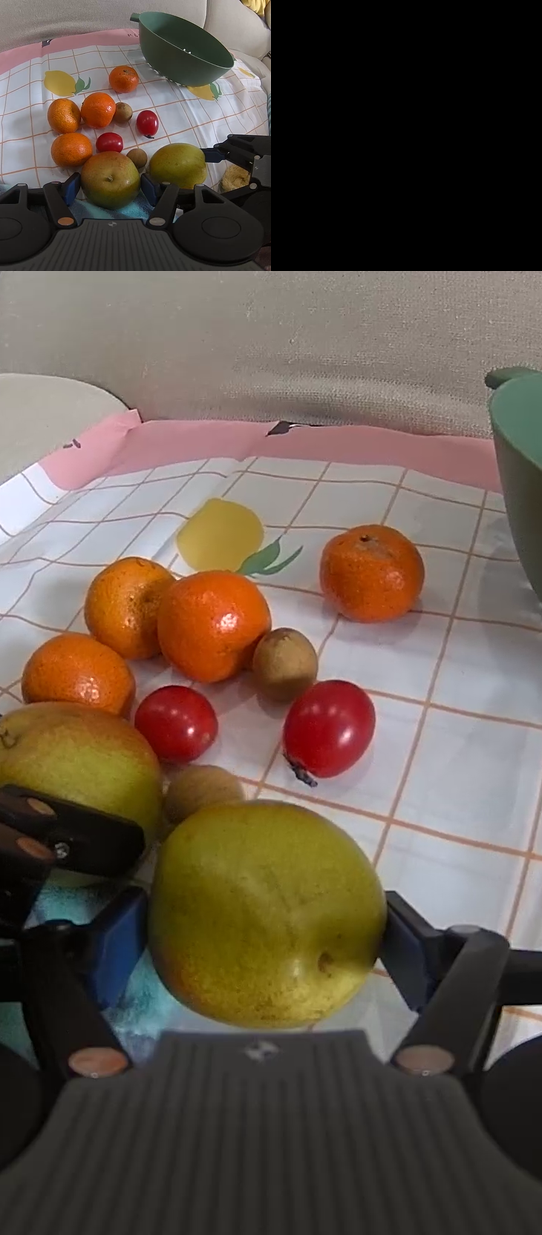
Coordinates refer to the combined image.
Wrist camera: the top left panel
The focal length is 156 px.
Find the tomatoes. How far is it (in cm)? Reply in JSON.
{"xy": [147, 122], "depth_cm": 19.7}
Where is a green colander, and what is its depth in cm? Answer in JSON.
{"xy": [184, 52], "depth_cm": 16.8}
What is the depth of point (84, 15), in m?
0.300
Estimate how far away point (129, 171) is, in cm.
12.9
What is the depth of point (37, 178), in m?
0.164
